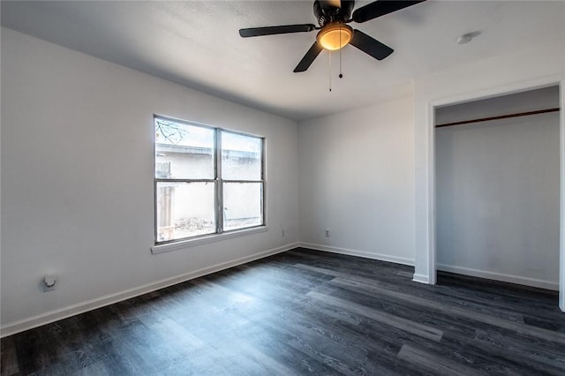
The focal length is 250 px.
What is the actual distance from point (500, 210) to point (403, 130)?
1705 millimetres

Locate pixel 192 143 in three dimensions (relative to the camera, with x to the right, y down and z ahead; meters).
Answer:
(-1.31, -0.65, 3.64)

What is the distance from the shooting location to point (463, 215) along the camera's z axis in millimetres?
3596

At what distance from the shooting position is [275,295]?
294 centimetres

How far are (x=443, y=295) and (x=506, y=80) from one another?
2.51 metres

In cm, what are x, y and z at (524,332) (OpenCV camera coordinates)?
(207, 123, 212)

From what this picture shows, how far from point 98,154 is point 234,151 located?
1963mm

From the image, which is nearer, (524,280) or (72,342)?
(72,342)

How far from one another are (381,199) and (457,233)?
1173mm

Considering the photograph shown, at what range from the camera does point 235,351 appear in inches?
76.0

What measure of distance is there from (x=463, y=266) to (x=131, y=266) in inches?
176

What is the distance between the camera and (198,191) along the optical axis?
3680 mm

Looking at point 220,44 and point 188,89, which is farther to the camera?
point 188,89

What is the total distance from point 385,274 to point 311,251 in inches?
66.5

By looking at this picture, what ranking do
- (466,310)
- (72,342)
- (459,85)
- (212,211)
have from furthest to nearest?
(212,211)
(459,85)
(466,310)
(72,342)

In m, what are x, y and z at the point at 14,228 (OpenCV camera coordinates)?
(-2.41, 0.36, 2.23)

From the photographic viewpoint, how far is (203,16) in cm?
207

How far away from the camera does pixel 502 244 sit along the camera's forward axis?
10.8 feet

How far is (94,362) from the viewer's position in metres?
1.83

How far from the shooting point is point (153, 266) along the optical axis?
3139mm

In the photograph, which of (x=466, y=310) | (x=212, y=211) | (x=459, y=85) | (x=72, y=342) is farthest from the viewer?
(x=212, y=211)

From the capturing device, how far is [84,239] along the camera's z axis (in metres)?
2.61

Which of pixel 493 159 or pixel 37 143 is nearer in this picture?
pixel 37 143
